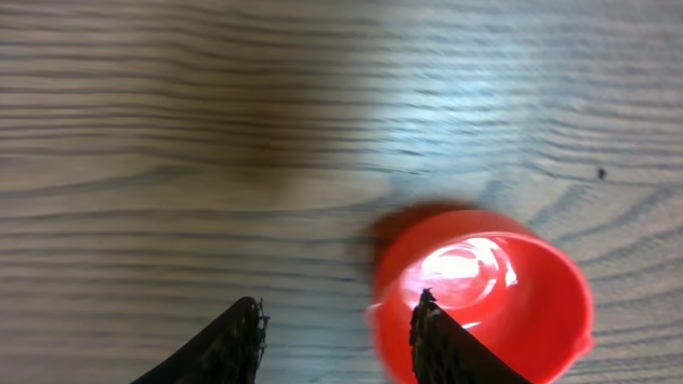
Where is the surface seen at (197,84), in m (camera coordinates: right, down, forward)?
(-0.051, -0.038, 0.123)

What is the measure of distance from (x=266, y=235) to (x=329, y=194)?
0.095 feet

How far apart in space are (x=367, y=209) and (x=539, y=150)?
0.213ft

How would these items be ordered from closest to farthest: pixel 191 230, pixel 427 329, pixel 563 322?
pixel 427 329
pixel 563 322
pixel 191 230

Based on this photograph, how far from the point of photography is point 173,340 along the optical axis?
0.470 ft

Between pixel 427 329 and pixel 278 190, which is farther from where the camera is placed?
pixel 278 190

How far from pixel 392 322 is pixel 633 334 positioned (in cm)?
10.0

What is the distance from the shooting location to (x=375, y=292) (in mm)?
137

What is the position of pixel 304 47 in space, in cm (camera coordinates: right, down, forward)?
(-1.3, -5.0, 12.0)

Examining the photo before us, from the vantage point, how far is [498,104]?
0.401ft

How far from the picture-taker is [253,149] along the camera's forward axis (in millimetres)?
127

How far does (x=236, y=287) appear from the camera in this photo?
138 mm

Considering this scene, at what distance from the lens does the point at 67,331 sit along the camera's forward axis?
0.144 metres

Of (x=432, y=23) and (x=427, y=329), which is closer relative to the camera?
(x=427, y=329)

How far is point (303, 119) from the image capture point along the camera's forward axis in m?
0.125

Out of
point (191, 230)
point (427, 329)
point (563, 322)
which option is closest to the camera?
point (427, 329)

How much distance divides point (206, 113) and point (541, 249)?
0.405 ft

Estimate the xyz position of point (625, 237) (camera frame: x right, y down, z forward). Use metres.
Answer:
(0.106, 0.017, 0.130)

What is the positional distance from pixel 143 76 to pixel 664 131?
18.5 cm

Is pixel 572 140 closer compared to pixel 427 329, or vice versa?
pixel 427 329

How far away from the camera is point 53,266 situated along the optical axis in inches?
5.45

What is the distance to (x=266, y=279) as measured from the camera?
0.450 ft

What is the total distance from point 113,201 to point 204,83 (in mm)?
58
